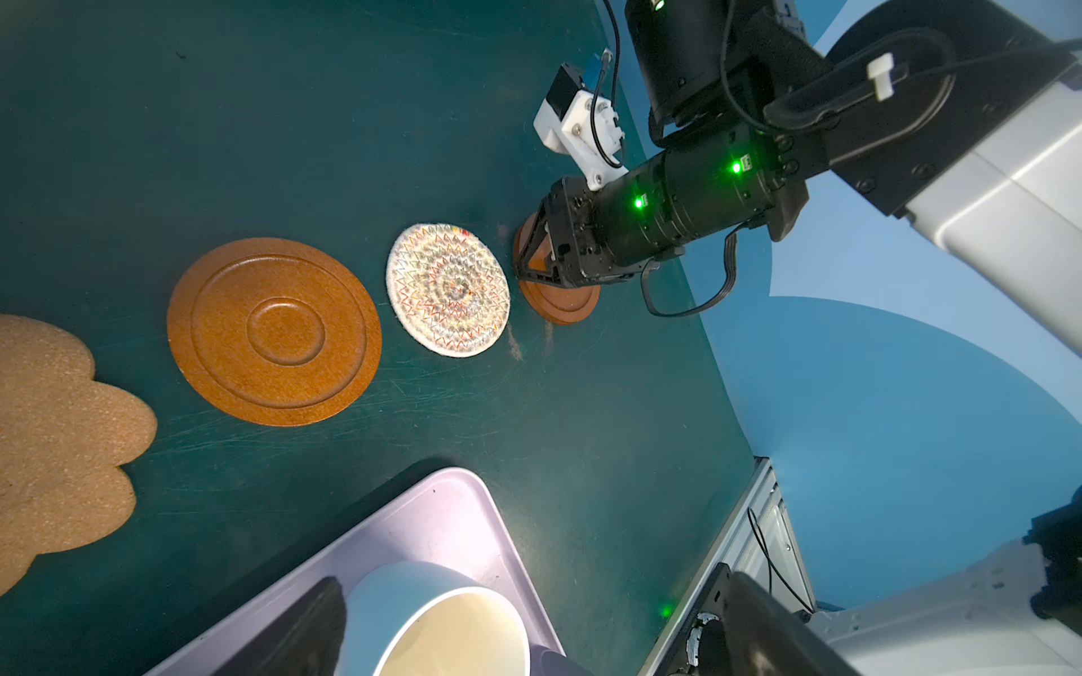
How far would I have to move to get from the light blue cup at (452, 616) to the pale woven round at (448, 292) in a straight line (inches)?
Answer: About 8.3 in.
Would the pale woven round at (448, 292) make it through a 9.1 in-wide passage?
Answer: Yes
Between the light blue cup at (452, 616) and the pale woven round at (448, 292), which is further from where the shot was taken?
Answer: Probably the pale woven round.
